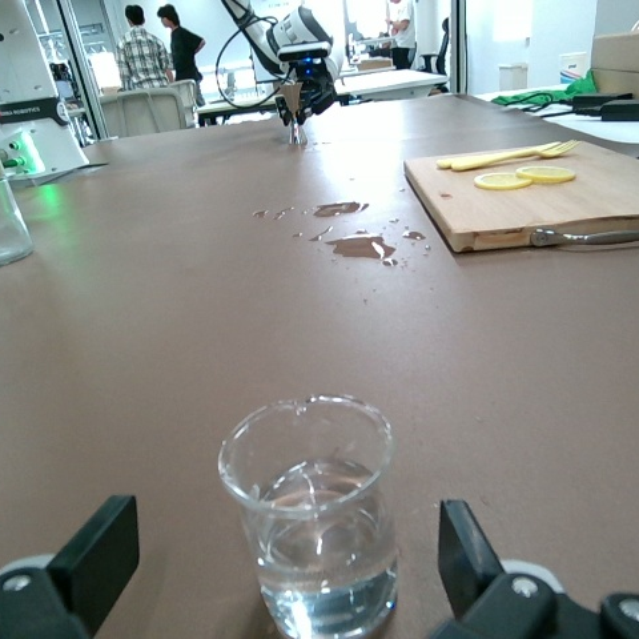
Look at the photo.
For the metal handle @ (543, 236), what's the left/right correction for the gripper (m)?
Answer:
0.182 metres right or so.
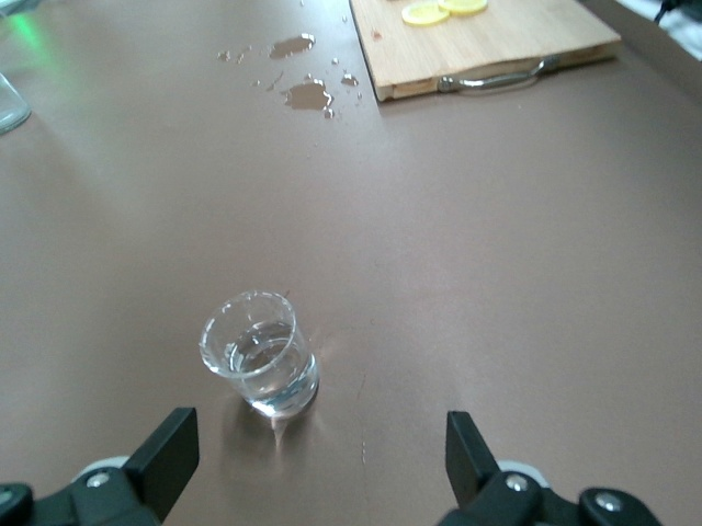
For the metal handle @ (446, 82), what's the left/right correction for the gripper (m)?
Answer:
0.104 metres right or so.
